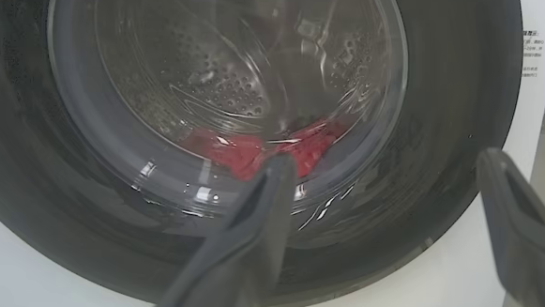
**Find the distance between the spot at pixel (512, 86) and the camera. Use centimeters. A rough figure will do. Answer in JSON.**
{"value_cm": 35}

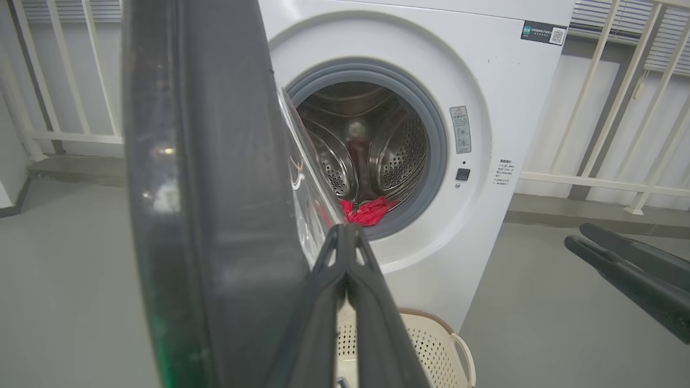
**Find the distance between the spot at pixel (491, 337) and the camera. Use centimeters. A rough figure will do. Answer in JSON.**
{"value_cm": 73}

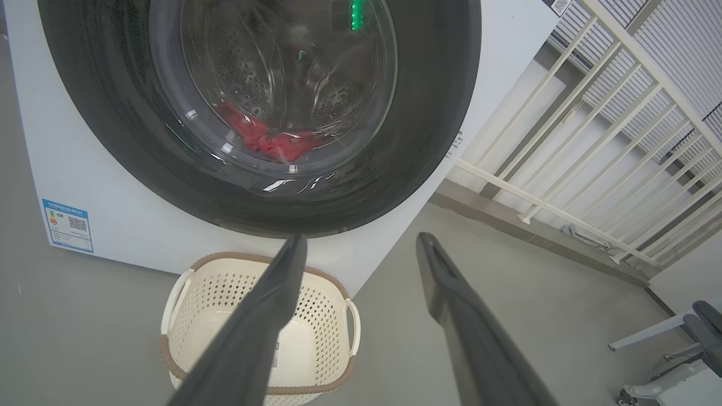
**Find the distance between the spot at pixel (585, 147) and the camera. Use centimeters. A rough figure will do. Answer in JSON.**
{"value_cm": 159}

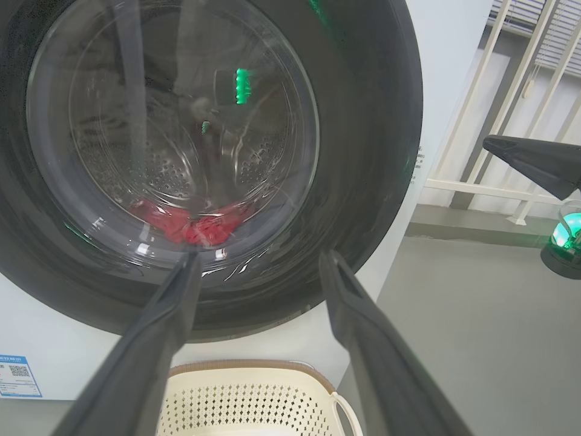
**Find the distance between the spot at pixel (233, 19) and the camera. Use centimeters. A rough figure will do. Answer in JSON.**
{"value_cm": 28}

